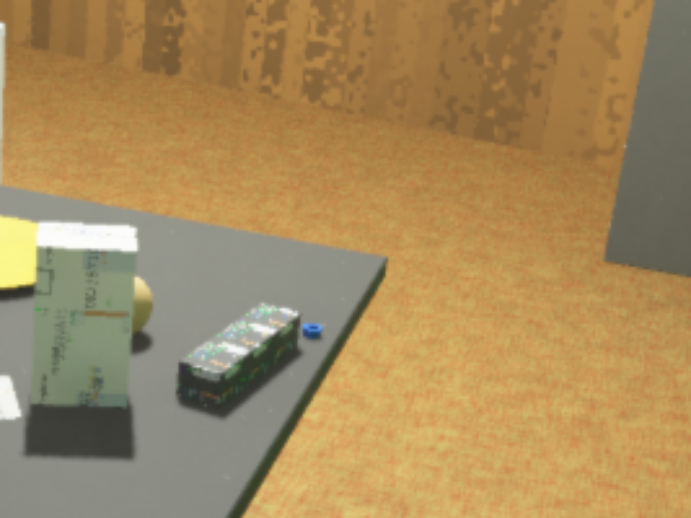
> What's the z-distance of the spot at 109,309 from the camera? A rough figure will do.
Its depth is about 4 ft.
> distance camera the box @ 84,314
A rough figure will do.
It's roughly 4 ft from the lens.
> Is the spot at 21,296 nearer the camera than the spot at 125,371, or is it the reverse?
Closer: the spot at 125,371
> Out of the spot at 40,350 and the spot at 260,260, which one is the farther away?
I think the spot at 260,260.
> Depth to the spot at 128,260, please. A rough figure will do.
I'd say 4 ft.
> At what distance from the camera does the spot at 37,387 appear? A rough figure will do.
It's about 4 ft away.
